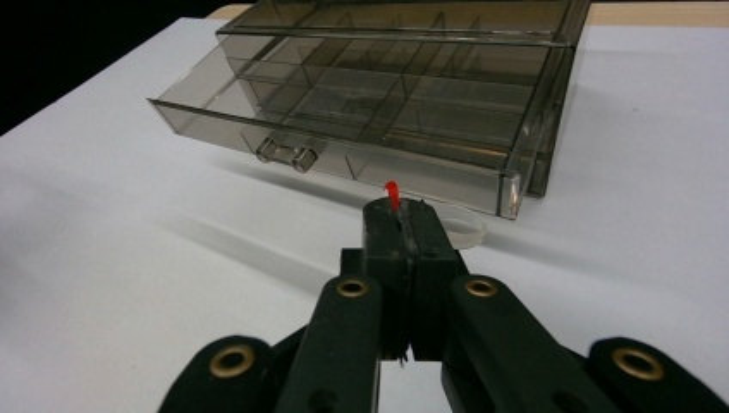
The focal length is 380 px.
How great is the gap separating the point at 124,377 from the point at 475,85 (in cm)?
26.1

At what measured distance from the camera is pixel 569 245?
0.701 feet

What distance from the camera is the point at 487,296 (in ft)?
0.226

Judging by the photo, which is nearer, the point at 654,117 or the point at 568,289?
the point at 568,289

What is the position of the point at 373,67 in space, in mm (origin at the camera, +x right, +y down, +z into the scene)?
(6, -88, 239)

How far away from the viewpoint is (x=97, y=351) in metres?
0.237

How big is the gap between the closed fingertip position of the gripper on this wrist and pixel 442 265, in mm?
38

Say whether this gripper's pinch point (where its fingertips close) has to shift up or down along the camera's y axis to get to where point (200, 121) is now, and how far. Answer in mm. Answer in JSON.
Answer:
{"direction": "up", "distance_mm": 57}

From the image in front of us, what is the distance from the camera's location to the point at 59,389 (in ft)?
0.740

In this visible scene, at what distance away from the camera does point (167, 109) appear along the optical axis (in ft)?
0.757

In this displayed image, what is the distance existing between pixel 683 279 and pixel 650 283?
0.015 m

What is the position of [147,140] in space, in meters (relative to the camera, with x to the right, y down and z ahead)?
(-0.232, -0.070, 0.398)

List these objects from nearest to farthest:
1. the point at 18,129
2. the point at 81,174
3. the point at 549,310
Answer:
the point at 549,310 < the point at 81,174 < the point at 18,129

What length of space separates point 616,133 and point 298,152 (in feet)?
0.732

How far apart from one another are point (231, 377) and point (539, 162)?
0.690 ft

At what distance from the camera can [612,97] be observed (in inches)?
11.20

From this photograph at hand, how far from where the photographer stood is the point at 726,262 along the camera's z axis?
0.620 ft

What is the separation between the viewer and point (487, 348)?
0.056 metres

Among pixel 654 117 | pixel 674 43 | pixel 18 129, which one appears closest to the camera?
pixel 654 117

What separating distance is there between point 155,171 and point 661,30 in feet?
1.561

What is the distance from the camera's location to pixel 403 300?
80 millimetres

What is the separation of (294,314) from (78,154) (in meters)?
0.356

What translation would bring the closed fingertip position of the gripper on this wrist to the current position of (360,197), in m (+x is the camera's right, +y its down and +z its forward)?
(-0.012, -0.013, 0.163)

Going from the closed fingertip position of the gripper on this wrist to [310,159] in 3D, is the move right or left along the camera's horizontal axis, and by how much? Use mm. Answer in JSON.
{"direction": "left", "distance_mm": 36}

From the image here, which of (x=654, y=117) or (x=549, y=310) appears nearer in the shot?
(x=549, y=310)

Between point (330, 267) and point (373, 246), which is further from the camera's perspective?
point (330, 267)

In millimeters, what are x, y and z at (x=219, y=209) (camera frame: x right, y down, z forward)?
(-117, 2, 301)
